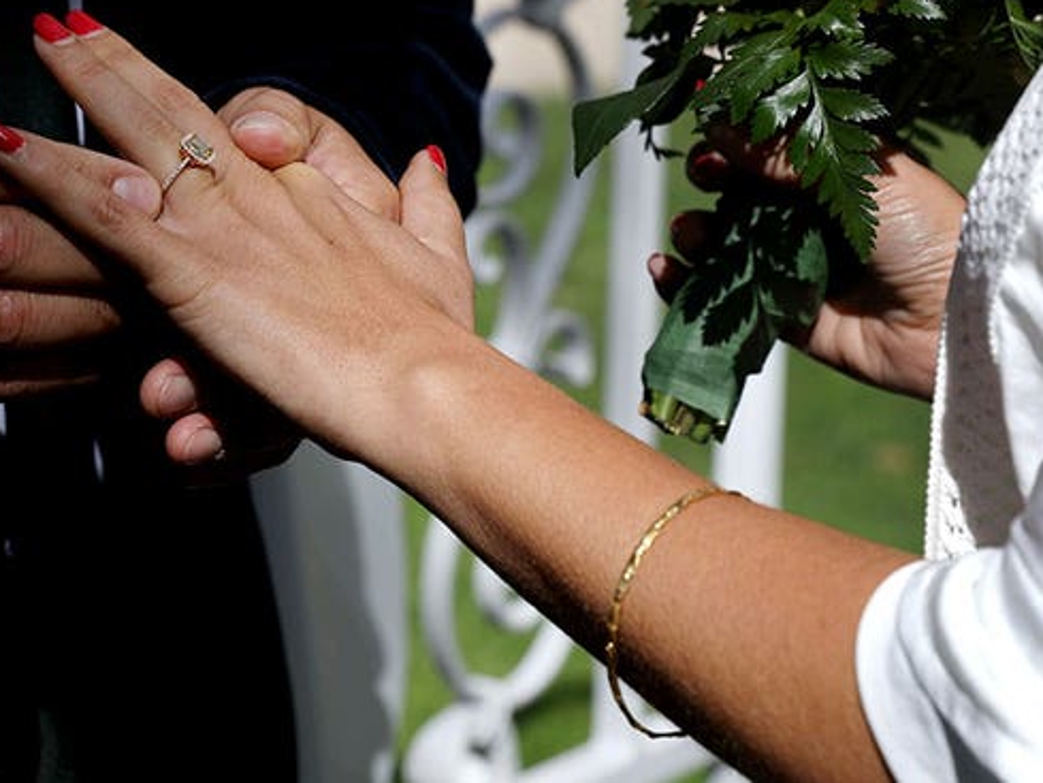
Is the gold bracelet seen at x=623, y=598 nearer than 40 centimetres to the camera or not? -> No
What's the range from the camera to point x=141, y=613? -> Approximately 103.2 centimetres
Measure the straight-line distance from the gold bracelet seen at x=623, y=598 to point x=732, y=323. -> Approximately 19.7 centimetres
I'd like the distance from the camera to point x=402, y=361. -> Approximately 86.3 centimetres
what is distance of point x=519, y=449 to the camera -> Approximately 81.7 centimetres
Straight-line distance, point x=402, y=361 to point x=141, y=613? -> Approximately 22.1 centimetres
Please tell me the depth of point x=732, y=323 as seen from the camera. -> Approximately 96.1 centimetres
